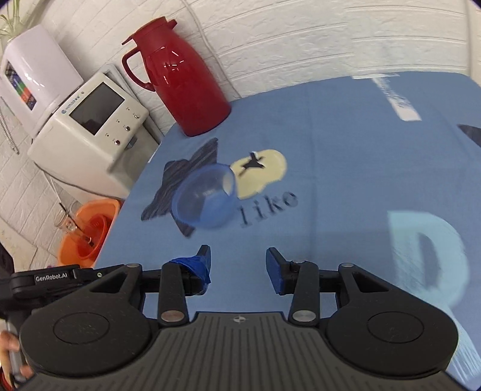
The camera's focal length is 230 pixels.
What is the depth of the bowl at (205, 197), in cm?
36.6
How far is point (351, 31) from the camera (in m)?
0.34
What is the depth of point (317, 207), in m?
0.27
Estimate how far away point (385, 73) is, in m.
0.39
